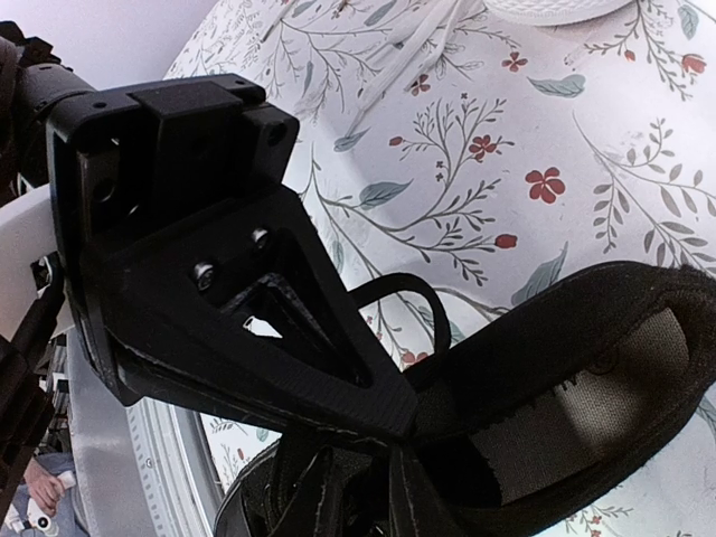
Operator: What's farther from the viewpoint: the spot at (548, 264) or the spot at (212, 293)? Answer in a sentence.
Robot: When the spot at (548, 264) and the spot at (212, 293) are compared by camera distance, the farther is the spot at (548, 264).
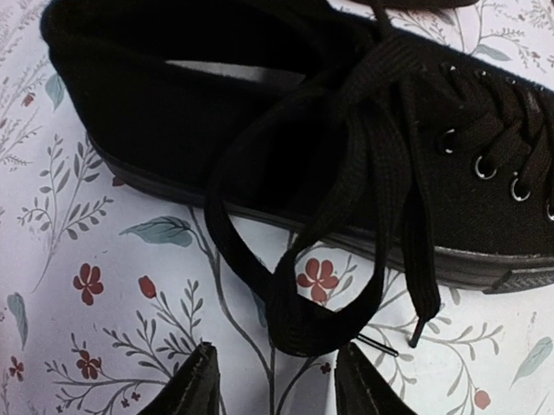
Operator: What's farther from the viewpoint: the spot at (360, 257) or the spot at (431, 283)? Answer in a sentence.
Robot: When the spot at (360, 257) and the spot at (431, 283) are compared by camera distance, the farther is the spot at (360, 257).
